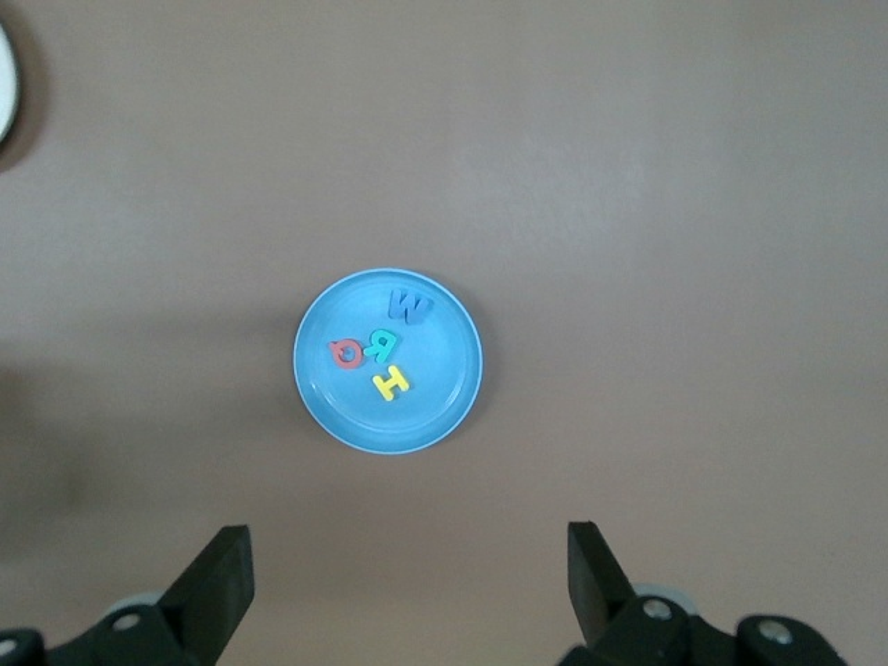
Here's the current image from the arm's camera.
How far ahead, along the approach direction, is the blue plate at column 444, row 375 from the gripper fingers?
0.413 meters
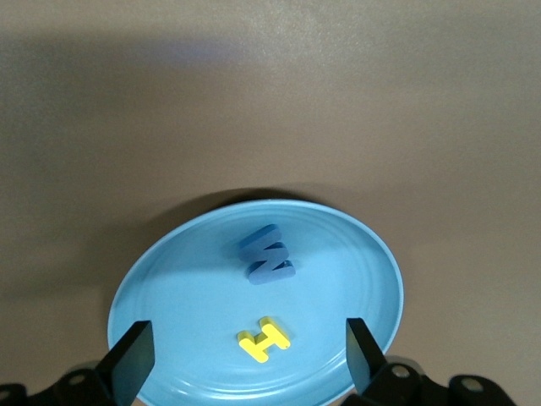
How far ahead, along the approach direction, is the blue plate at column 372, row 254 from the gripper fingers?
0.057 meters
